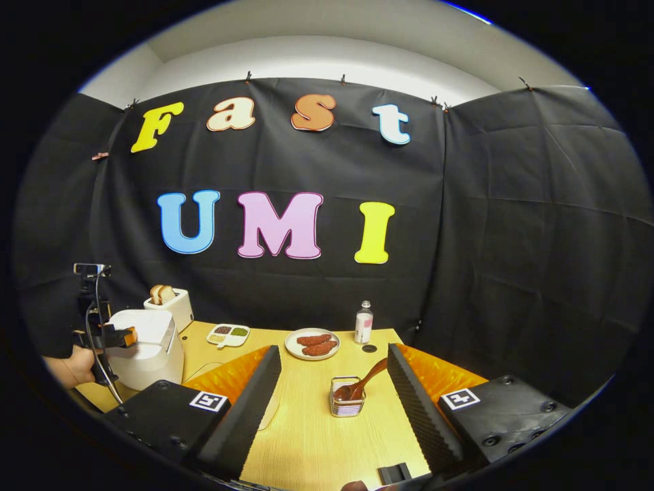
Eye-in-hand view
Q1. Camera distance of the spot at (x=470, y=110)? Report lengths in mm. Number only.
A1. 896

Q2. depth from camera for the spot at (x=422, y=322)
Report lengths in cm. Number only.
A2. 103.3

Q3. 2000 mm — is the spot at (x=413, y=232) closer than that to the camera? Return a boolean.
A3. true

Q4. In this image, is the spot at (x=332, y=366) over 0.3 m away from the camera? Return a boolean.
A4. true

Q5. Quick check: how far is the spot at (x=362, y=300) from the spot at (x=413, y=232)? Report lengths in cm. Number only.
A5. 44.6

